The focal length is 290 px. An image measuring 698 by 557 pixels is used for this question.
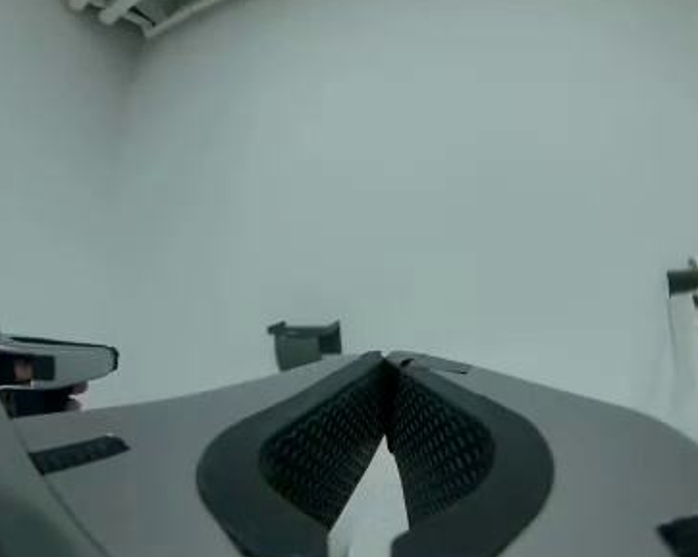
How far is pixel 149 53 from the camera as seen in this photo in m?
1.175

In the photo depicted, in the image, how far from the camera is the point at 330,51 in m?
0.822

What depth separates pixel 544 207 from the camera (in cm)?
64.9

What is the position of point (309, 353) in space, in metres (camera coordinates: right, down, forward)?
(-0.103, 0.195, 0.766)

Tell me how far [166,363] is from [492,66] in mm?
1570

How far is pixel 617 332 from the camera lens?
1.977ft

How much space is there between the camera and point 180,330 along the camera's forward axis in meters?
1.052

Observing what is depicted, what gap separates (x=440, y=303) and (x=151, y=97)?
5.269 feet

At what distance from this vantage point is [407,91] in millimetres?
747

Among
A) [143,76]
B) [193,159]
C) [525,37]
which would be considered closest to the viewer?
[525,37]

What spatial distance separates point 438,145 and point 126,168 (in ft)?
4.693

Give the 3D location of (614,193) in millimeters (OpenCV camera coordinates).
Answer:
(727, -199, 578)

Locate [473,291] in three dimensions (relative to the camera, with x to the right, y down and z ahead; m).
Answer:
(0.323, 0.044, 0.725)

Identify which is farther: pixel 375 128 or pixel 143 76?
pixel 143 76

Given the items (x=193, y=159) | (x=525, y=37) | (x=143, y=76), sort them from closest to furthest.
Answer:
(x=525, y=37) < (x=193, y=159) < (x=143, y=76)

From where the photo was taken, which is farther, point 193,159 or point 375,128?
point 193,159

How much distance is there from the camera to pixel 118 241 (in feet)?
3.911

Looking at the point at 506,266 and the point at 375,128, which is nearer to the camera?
the point at 506,266

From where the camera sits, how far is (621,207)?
1.885 feet

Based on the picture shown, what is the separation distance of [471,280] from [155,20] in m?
2.000

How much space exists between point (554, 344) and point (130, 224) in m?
1.648

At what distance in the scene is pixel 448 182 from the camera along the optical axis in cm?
72.9

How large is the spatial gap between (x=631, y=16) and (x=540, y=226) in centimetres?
91.8
